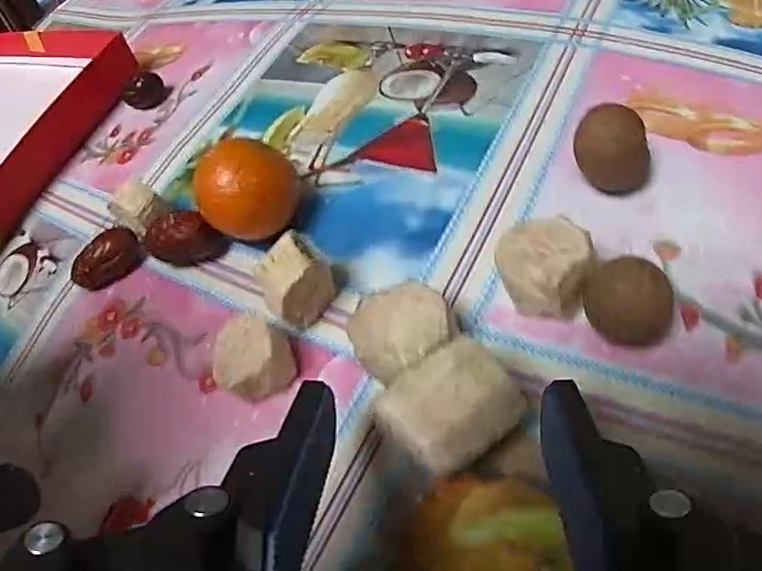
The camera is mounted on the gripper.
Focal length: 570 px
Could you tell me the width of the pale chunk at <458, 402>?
1.1 inches

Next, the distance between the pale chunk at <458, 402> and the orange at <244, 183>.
3.7 inches

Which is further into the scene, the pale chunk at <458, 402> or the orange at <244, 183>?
the orange

